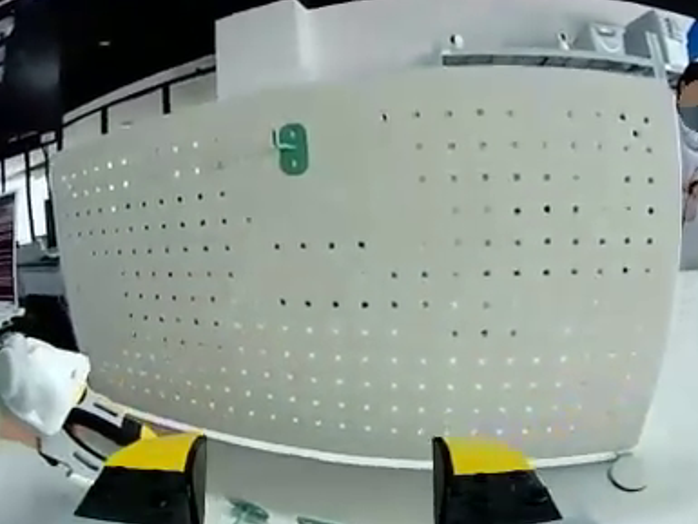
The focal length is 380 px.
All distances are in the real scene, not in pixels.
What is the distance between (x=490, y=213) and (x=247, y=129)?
21.8 centimetres

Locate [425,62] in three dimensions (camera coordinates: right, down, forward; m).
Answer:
(0.582, -1.440, 2.494)

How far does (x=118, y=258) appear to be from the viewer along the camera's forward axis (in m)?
0.388

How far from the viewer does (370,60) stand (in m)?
2.587

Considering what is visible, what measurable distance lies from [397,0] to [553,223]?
291.4 cm

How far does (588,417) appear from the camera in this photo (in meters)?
0.300

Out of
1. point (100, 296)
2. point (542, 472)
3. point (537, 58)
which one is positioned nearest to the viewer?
point (542, 472)

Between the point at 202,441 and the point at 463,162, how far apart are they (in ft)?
0.861

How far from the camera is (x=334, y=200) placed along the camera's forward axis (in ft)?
1.032

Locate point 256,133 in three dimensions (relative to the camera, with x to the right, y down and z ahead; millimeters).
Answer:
(-79, -113, 317)

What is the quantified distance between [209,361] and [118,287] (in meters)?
0.147

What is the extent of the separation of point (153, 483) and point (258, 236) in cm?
27.8

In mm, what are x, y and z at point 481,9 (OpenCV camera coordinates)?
(1029, -1846, 2282)

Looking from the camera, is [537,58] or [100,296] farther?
[537,58]

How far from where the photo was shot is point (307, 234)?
326 millimetres

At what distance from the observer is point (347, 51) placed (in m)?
2.614

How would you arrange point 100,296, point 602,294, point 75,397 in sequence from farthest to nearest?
1. point 100,296
2. point 602,294
3. point 75,397

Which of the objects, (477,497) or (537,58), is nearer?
(477,497)

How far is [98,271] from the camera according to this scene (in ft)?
1.320

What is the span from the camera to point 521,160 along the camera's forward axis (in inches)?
10.76

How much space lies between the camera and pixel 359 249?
1.044 ft

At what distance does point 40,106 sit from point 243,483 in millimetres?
659

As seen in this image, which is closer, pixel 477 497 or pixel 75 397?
pixel 477 497
